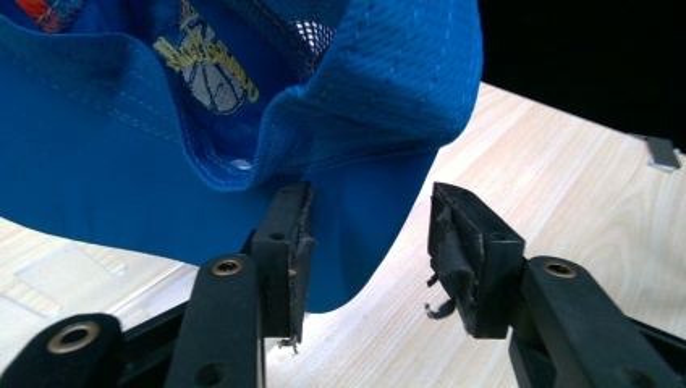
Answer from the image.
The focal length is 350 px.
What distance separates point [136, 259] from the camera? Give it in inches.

Approximately 8.9 in.

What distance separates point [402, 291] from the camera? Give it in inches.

Approximately 9.6 in.

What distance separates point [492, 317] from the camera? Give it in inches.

Approximately 3.1 in.

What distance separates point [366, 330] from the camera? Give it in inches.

Approximately 8.9 in.

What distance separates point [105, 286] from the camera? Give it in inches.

Approximately 8.7 in.

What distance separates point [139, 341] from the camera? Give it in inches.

Approximately 2.5 in.

